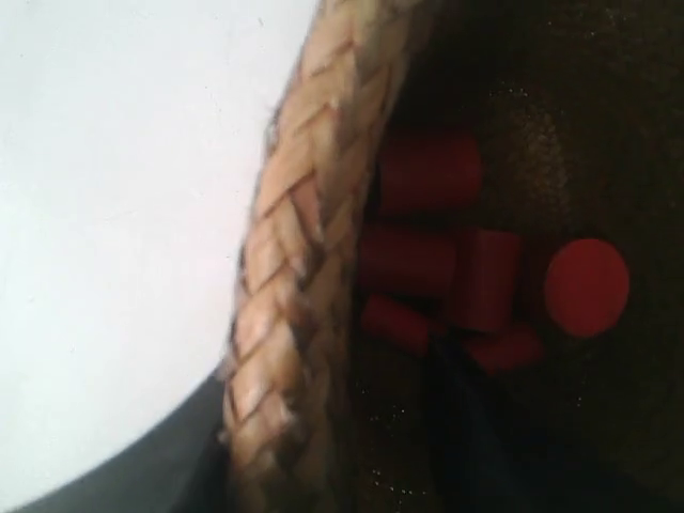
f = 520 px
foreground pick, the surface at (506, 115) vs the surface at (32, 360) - The surface at (32, 360).
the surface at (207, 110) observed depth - 11.6 inches.
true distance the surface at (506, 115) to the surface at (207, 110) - 7.0 inches.
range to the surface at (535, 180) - 13.1 inches.
